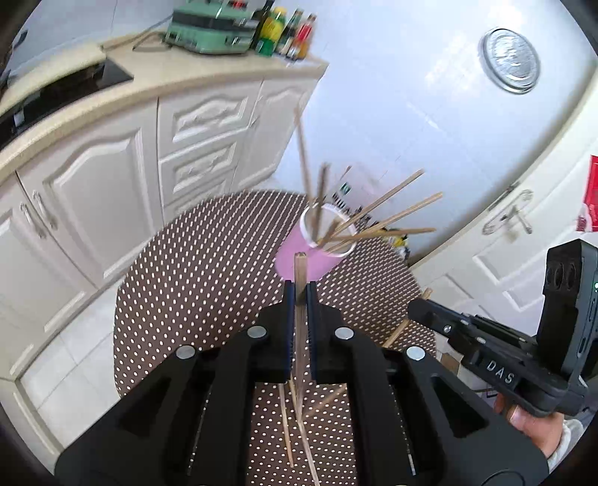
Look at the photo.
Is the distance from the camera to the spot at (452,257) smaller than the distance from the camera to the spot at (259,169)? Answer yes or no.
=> yes
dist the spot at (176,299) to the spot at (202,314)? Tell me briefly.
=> 1.7 in or so.
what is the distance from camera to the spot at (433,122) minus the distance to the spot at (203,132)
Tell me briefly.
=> Roughly 4.9 in.
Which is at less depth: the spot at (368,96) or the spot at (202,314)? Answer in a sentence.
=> The spot at (202,314) is the nearer one.
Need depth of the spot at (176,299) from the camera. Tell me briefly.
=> About 10.6 in.
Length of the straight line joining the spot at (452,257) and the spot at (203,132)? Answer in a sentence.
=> It's about 41.6 in.
